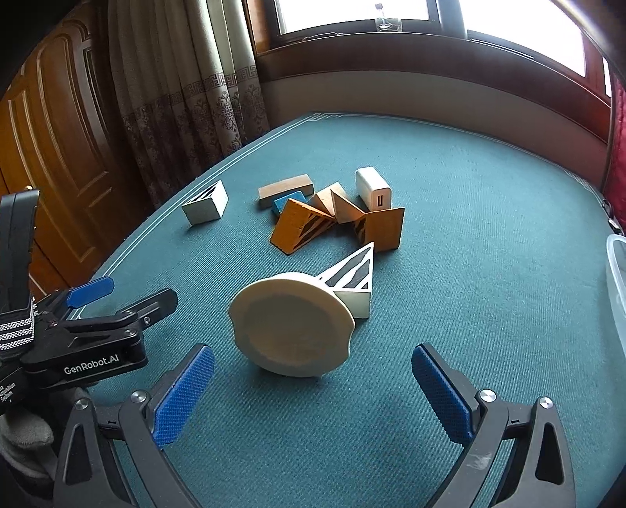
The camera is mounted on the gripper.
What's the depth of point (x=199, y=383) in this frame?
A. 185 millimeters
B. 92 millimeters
B. 92 millimeters
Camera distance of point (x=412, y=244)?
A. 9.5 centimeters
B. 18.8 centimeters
B. 18.8 centimeters
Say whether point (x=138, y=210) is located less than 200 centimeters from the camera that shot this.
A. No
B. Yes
B. Yes
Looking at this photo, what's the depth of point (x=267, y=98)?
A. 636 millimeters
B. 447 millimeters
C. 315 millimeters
A. 636 millimeters
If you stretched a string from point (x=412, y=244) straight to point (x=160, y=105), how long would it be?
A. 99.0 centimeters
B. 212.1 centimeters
A. 99.0 centimeters
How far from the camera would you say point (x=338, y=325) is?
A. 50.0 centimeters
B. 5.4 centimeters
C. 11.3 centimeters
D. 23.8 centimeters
C. 11.3 centimeters
